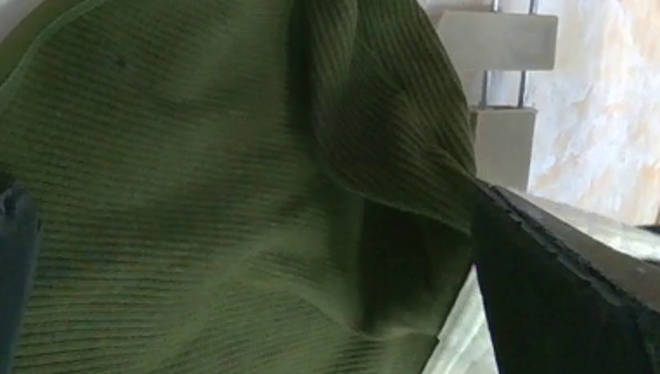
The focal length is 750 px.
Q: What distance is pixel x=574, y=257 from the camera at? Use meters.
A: 0.110 m
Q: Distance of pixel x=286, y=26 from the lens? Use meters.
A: 0.188 m
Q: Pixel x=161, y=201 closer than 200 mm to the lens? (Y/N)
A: Y
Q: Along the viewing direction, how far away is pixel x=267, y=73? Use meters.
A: 0.186 m
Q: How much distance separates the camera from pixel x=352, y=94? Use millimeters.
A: 200 mm
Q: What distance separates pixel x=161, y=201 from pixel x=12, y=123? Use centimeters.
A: 4.1 cm
